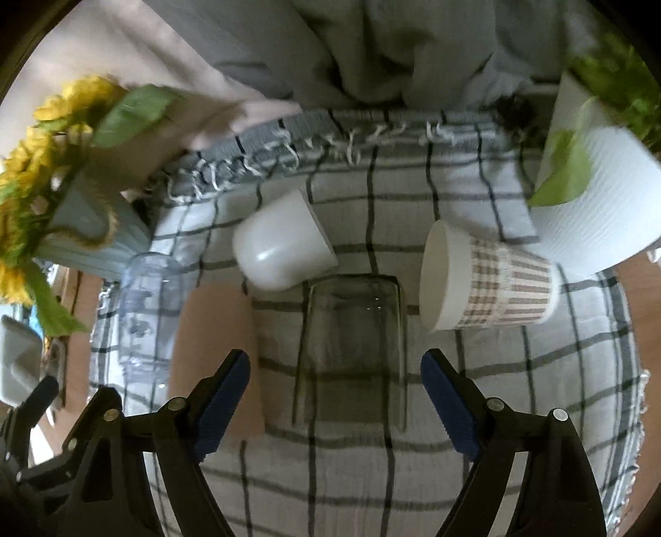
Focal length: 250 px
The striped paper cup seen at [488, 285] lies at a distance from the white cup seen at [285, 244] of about 5.1 in.
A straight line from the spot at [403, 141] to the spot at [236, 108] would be 8.8 in long.
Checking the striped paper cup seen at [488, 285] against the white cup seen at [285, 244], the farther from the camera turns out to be the white cup.
